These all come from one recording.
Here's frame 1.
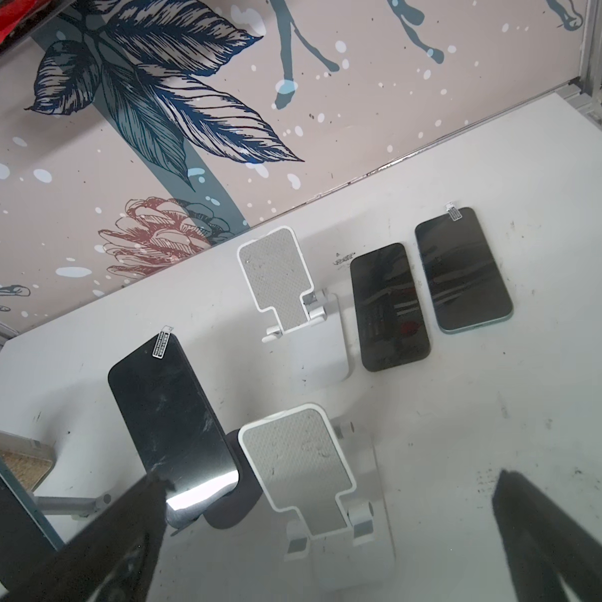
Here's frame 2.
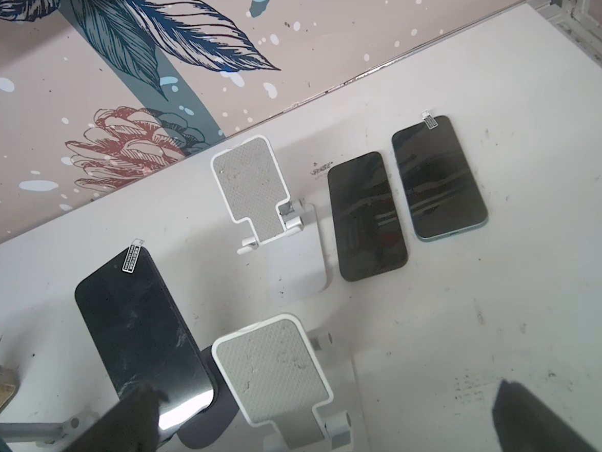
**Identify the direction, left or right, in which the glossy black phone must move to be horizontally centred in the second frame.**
Right

